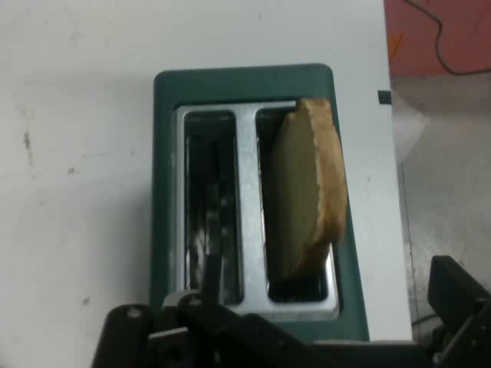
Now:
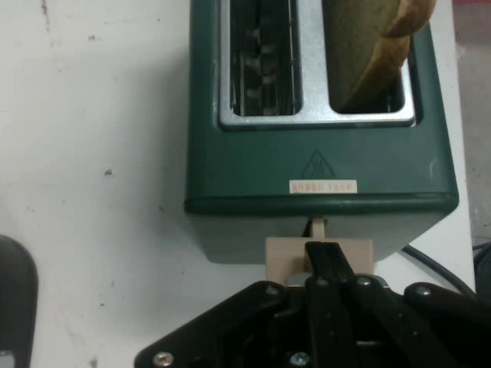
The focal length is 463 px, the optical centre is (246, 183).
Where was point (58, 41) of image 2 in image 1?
[40, 174]
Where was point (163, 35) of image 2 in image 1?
[136, 166]
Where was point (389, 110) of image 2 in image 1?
[319, 291]
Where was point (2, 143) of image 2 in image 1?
out of view
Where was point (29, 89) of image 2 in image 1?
[12, 222]
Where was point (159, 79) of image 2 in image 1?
[132, 208]
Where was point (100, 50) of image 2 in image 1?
[78, 182]
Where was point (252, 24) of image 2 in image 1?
[211, 181]
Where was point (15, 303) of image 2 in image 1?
out of view
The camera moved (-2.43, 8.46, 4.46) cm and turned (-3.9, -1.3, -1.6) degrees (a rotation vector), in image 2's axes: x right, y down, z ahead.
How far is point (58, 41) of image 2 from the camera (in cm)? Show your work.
Match in image 1: (40, 174)
Lens distortion: small
Corrected for the turn = (40, 174) rotated by (3.9, 1.3, 1.6) degrees = (52, 137)
Parallax in y = 137 - 41 = 96 px
Pixels from centre = 137 - 183 = -46 px
Depth = (focal length * move down - pixels from centre * move ahead) / parallax = (463 * 8.46 - (-46) * 4.46) / 96 = (3916.98 - (-205.16)) / 96 = 4122.14 / 96 = 42.9 cm
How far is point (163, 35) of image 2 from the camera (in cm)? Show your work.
Match in image 1: (136, 166)
Lens distortion: small
Corrected for the turn = (136, 166) rotated by (3.9, 1.3, 1.6) degrees = (147, 132)
Parallax in y = 132 - 35 = 97 px
Pixels from centre = 132 - 183 = -51 px
Depth = (focal length * move down - pixels from centre * move ahead) / parallax = (463 * 8.46 - (-51) * 4.46) / 97 = (3916.98 - (-227.46)) / 97 = 4144.44 / 97 = 42.7 cm
